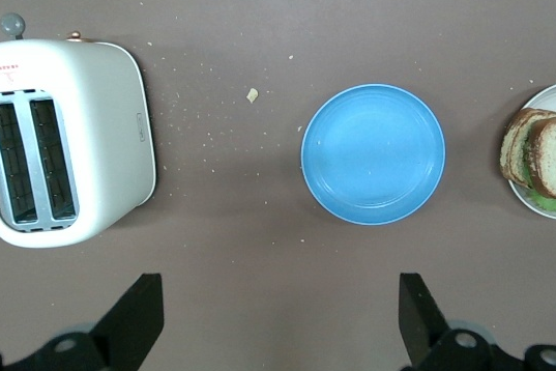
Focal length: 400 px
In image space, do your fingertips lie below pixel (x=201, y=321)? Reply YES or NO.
NO.
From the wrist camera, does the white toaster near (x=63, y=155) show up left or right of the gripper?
Left!
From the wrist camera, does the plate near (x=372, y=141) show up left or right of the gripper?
Right!
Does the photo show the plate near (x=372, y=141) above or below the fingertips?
The plate near (x=372, y=141) appears above the fingertips in the photo.
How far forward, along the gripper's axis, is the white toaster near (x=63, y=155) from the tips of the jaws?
10.7 inches more.
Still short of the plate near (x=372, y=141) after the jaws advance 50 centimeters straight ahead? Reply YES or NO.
NO
